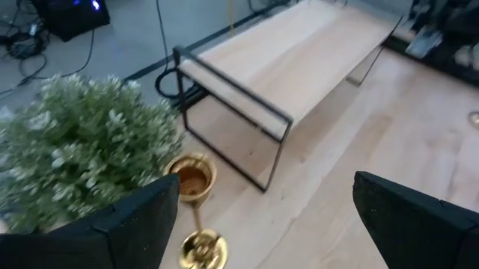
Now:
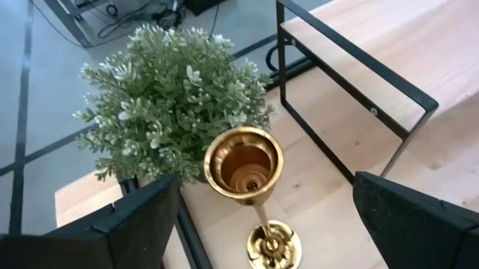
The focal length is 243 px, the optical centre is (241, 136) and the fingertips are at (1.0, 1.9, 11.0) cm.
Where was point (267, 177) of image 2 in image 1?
[203, 185]
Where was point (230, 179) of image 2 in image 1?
[179, 190]
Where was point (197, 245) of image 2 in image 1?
out of view
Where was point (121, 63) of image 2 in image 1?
[35, 113]
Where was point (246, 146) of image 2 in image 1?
[187, 167]
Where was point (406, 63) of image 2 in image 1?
[273, 91]
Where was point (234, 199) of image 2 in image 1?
[184, 202]
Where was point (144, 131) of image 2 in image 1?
[72, 173]
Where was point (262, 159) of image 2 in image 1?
[198, 174]
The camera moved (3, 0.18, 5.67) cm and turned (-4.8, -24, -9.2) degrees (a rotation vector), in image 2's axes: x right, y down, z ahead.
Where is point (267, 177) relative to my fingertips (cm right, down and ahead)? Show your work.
Match in image 1: (203, 185)
Lens distortion: small
With the camera's turn undone = (203, 185) rotated by (4.8, 24, 9.2) degrees = (300, 166)
Parallax in x = 300 - 267 = 33 px
Pixels from centre = 300 - 241 = 59 px
Depth = (focal length * move right - pixels from centre * move ahead) / parallax = (243 * 3 - 59 * 5.67) / 33 = (729 - 334.53) / 33 = 394.47 / 33 = 12.0 cm
Right of the camera = (x - centre x) * depth / focal length = (267 - 241) * 12.0 / 243 = 1.3 cm
Down from the camera = (y - centre y) * depth / focal length = (177 - 136) * 12.0 / 243 = 2.0 cm
From the fingertips = (right, down, depth) - fingertips = (1.3, 2.0, 12.0) - (1.0, 1.9, 11.0) = (0.3, 0.1, 1.0) cm
If I closed now, would that point be between the fingertips? maybe
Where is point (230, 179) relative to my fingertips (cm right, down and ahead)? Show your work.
Match in image 1: (179, 190)
Lens distortion: small
With the camera's turn undone = (179, 190) rotated by (4.8, 24, 9.2) degrees = (276, 166)
Parallax in x = 276 - 230 = 46 px
Pixels from centre = 276 - 241 = 35 px
Depth = (focal length * move right - pixels from centre * move ahead) / parallax = (243 * 3 - 35 * 5.67) / 46 = (729 - 198.45) / 46 = 530.55 / 46 = 11.5 cm
Right of the camera = (x - centre x) * depth / focal length = (230 - 241) * 11.5 / 243 = -0.5 cm
Down from the camera = (y - centre y) * depth / focal length = (179 - 136) * 11.5 / 243 = 2.0 cm
From the fingertips = (right, down, depth) - fingertips = (-0.5, 2.0, 11.5) - (1.0, 1.9, 11.0) = (-1.5, 0.1, 0.5) cm
If I closed now, would that point be between the fingertips? yes
